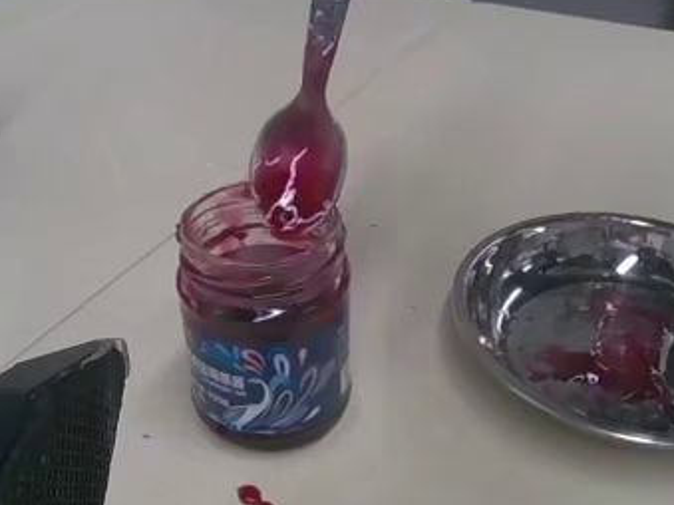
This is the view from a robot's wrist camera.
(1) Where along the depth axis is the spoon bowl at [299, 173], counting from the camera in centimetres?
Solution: The depth is 24.2 cm.
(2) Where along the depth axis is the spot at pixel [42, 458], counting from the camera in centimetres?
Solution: Around 7.2 cm.
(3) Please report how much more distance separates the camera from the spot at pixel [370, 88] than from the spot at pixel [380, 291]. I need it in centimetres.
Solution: My estimate is 17.8 cm.
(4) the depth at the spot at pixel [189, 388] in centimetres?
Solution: Looks like 29.5 cm.
